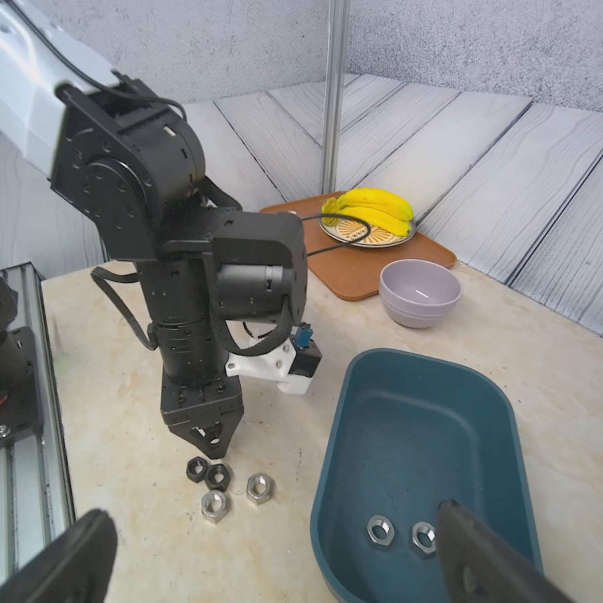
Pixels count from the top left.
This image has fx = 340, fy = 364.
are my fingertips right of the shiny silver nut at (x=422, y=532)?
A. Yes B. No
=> B.
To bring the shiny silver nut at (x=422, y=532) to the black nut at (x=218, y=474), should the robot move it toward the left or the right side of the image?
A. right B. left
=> B.
